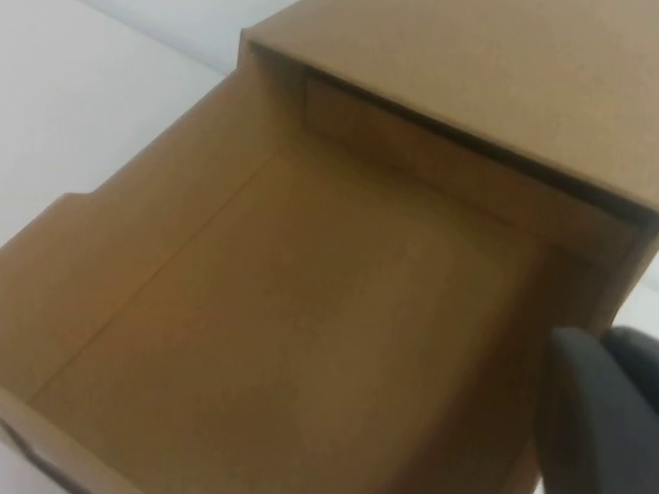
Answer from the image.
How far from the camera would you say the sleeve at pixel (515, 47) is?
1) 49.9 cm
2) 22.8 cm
1) 49.9 cm
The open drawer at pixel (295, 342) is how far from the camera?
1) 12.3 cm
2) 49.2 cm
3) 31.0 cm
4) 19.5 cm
2) 49.2 cm
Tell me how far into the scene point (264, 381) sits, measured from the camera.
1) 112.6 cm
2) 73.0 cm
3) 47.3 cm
3) 47.3 cm
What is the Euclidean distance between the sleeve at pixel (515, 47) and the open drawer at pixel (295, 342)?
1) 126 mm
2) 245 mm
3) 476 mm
2) 245 mm
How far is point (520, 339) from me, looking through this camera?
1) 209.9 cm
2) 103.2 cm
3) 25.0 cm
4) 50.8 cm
4) 50.8 cm
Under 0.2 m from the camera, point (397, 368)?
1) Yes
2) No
2) No
